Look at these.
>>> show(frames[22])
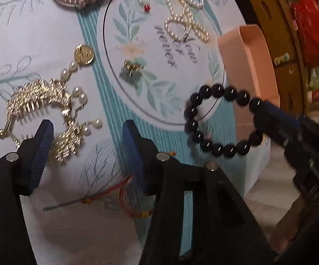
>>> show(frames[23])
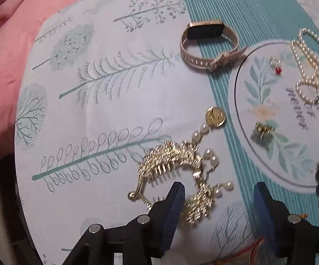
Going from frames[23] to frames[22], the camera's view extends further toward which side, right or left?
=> Right.
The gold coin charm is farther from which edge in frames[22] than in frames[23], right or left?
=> Right.
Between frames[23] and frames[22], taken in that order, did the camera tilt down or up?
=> Down.
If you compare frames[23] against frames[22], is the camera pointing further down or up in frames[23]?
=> Up.
